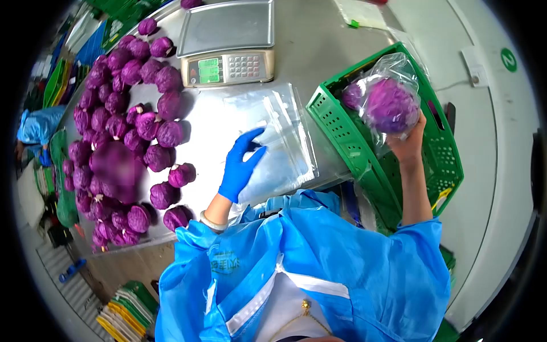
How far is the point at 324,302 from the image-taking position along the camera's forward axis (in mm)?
139

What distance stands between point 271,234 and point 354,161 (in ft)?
1.299

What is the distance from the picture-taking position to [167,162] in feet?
1.822

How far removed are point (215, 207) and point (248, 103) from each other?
40.0 cm

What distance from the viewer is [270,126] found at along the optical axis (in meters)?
0.584

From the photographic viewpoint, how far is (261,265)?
0.198 meters

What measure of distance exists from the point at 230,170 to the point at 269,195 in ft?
1.047

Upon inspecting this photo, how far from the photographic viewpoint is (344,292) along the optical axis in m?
0.142

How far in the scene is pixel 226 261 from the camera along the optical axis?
0.228m

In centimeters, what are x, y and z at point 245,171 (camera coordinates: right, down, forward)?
(-6.3, -0.1, 34.8)

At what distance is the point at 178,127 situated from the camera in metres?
0.524

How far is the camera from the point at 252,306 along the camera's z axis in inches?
6.04

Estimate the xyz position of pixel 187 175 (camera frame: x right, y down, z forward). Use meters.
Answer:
(-0.319, 0.009, 0.561)

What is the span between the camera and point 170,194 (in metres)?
0.561

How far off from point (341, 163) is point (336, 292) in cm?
58.9

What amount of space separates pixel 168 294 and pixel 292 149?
0.555 meters

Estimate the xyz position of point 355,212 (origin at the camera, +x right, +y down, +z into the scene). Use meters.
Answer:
(0.599, 0.308, 1.224)
